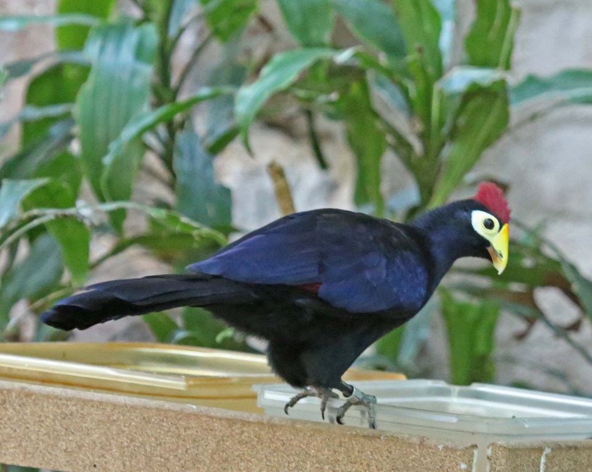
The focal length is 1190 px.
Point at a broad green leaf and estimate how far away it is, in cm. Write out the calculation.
Position in the image: (114, 105)
Edges: (115, 228), (123, 24)
Size in the image = √((123 − 115)² + (228 − 24)²) = 204 px
Real size ≈ 24.0 cm
Depth = focal length × real size / size in the image = 1190 × 24.0 / 204 = 140.0 cm
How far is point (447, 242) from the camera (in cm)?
105.8
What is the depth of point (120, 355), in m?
1.183
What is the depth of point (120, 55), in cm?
139.9
